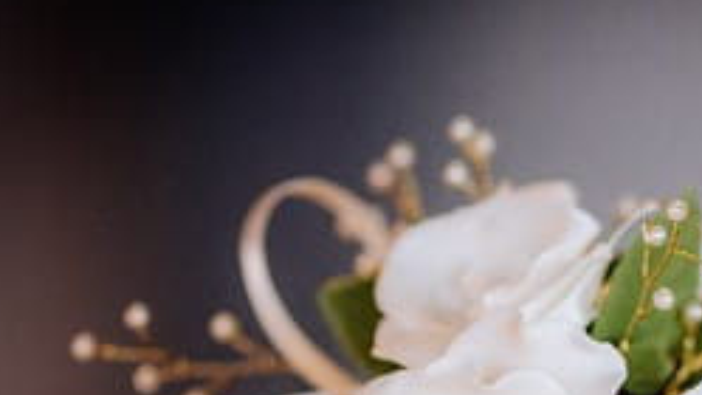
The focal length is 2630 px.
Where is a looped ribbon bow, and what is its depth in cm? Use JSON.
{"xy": [288, 348], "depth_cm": 72.6}
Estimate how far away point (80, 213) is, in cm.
81.0
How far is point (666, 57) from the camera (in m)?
0.845
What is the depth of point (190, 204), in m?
0.819
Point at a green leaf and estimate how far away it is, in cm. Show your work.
Position in the image: (638, 308)
Opposite edges: (630, 393), (686, 193)
Size in the image = √((686 − 630)² + (393 − 193)²) = 208 px
Physical size ≈ 5.3 cm
Depth = focal length × physical size / size in the image = 2630 × 5.3 / 208 = 67.0 cm
